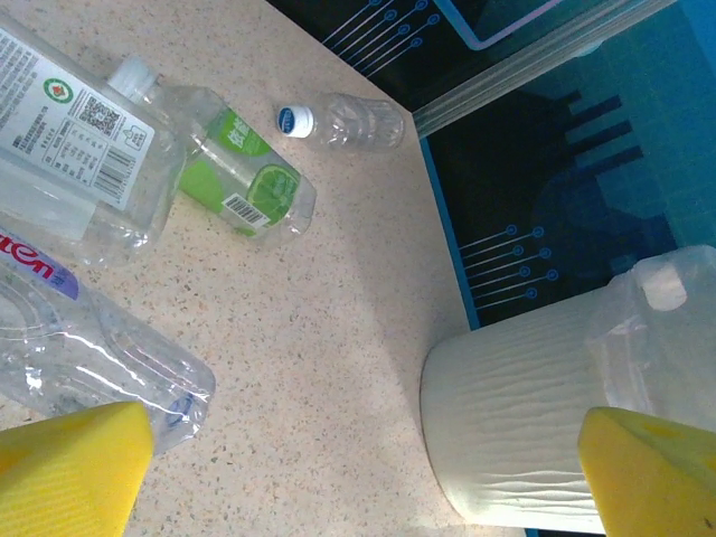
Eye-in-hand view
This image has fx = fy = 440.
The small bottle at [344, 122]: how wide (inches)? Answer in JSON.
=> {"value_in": 2}
